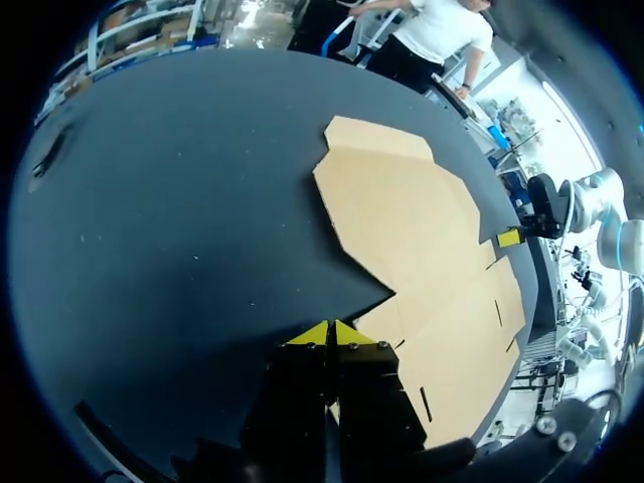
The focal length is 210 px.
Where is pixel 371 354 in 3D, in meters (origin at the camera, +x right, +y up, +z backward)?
(0.015, -0.040, -0.071)

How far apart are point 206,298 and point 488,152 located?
2.30 meters

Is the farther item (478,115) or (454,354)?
(478,115)

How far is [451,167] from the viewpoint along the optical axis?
30.6cm

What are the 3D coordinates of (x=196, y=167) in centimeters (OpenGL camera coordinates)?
(-9.7, 5.9, -12.4)

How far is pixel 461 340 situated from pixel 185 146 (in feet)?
1.02

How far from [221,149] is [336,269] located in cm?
12.8

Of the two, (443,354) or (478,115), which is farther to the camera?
(478,115)

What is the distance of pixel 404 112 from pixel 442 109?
359 mm

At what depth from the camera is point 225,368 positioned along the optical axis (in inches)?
3.63

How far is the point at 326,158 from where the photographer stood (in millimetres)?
173

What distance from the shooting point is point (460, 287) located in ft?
0.65

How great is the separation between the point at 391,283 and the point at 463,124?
4.473 ft

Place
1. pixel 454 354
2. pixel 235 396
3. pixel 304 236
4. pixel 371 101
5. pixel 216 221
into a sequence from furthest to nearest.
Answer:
pixel 371 101, pixel 454 354, pixel 304 236, pixel 216 221, pixel 235 396

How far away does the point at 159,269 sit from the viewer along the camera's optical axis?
94mm

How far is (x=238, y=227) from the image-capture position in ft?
0.41

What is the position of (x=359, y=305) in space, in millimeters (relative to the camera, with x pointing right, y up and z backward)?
(20, -39, -141)

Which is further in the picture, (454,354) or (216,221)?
(454,354)

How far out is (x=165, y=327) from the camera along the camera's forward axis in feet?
0.28

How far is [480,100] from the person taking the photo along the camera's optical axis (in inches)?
99.14

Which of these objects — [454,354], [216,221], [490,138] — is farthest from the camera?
[490,138]

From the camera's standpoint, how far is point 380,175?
19.9 centimetres

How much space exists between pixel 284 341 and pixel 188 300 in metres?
0.06
